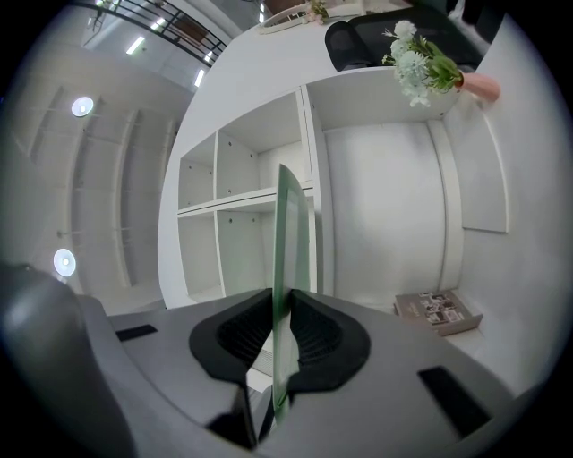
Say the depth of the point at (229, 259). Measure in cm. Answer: About 44.4 centimetres from the camera.
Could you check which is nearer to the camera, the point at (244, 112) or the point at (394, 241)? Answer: It's the point at (244, 112).
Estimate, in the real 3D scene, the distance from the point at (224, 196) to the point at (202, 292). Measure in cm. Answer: approx 53.6 centimetres
